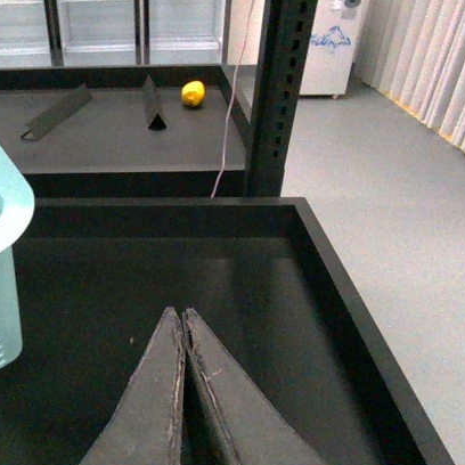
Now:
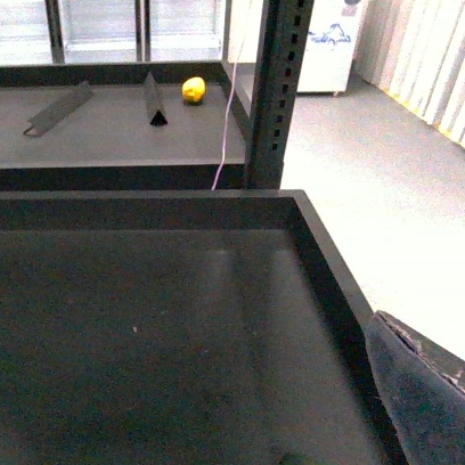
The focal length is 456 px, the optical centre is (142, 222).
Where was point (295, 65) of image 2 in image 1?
[297, 73]
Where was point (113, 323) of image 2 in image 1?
[112, 333]
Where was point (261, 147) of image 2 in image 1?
[262, 154]
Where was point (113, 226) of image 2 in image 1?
[112, 233]
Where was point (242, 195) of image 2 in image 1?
[242, 203]
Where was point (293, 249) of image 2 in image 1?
[294, 257]
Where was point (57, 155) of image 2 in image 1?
[56, 160]
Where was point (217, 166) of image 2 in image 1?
[217, 173]
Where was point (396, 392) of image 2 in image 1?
on the gripper
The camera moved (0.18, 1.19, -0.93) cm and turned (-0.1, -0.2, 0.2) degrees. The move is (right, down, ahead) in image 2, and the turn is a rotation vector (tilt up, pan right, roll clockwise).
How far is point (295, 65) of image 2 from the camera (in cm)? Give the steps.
Same point in image 1: (297, 73)
Lens distortion: small
Without the rotation = (297, 73) rotated by (0.1, 0.2, -0.2) degrees = (298, 71)
Parallax in y = 71 - 65 = 6 px, too small to triangulate
Estimated depth: about 69.0 cm
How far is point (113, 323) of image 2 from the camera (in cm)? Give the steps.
Same point in image 1: (112, 333)
Lens distortion: small
Without the rotation = (112, 333) rotated by (0.1, 0.2, -0.2) degrees = (114, 332)
Parallax in y = 332 - 323 = 9 px, too small to triangulate
Estimated depth: about 64.1 cm
